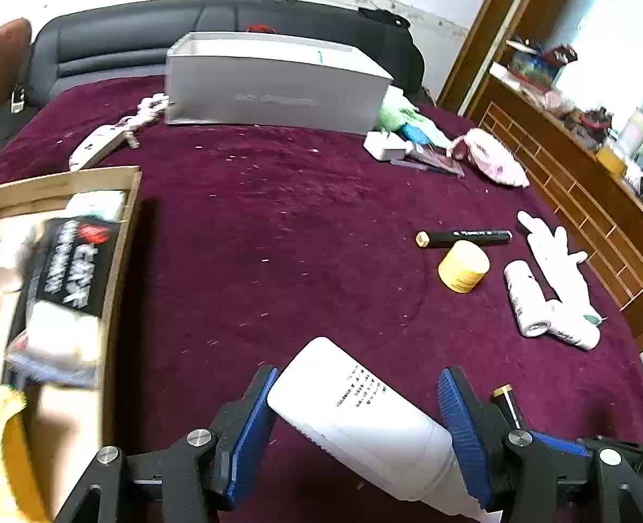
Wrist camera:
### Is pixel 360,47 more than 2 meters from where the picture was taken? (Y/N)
N

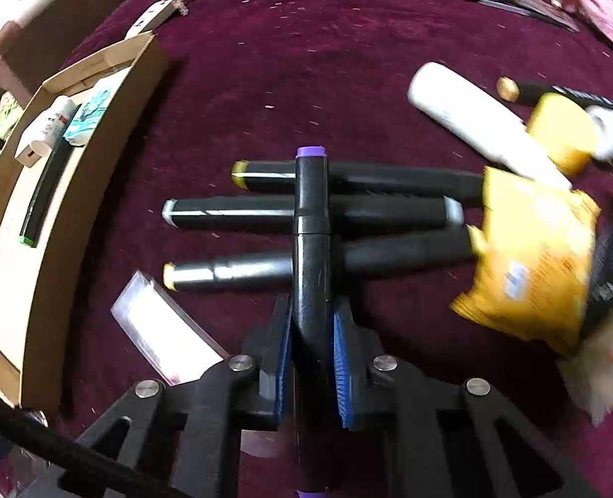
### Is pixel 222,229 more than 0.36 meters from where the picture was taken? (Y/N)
N

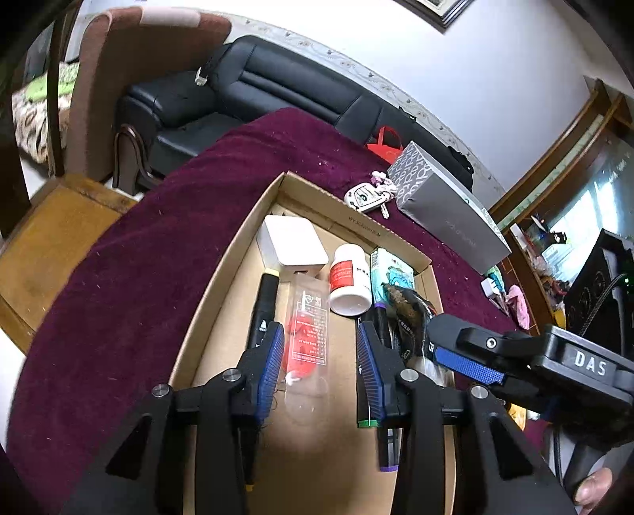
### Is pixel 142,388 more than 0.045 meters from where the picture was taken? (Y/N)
Y

